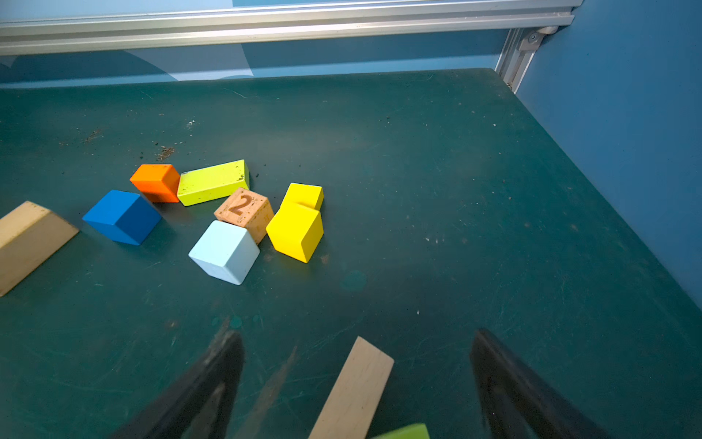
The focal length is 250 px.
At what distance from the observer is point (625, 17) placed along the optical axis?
0.824 ft

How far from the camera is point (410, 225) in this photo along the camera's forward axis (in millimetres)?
219

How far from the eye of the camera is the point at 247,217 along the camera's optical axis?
187 mm

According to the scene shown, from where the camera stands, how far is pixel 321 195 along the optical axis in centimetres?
22.6

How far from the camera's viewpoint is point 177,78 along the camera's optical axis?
40.0 centimetres

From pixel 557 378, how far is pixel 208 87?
0.501 meters

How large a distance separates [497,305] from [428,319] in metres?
0.052

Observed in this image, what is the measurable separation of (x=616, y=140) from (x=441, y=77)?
0.230 meters

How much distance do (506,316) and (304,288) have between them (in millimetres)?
144

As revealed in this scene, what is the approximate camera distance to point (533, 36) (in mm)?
347

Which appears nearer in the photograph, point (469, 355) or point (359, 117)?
point (469, 355)

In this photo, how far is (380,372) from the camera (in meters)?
0.138

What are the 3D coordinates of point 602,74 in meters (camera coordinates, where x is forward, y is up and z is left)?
(0.273, 0.139, -0.280)

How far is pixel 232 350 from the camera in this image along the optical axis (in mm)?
94

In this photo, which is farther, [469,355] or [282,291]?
[282,291]

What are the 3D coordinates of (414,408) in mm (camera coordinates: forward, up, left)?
(140, -106, -37)

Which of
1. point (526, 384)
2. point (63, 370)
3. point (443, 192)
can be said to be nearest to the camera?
point (526, 384)

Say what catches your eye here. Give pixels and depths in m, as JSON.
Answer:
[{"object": "pale wooden plank", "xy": [353, 388], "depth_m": 0.134}]
